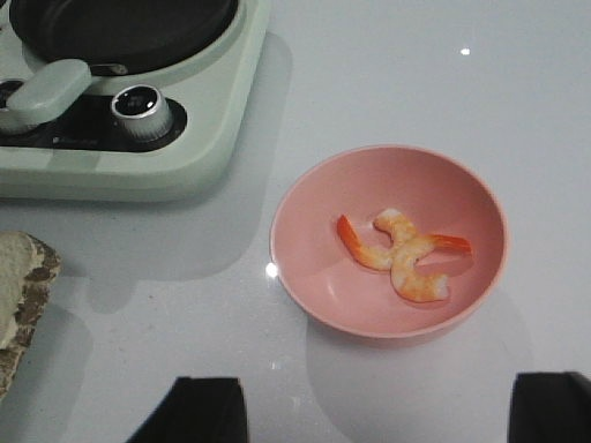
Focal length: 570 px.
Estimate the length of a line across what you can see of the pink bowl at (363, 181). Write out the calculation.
Actual span ≈ 13.2 cm
Edges: (270, 242), (507, 242)
Apparent span = 507 - 270 = 237 px
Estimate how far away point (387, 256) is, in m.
0.364
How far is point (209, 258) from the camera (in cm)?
38.8
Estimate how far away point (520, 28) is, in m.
0.515
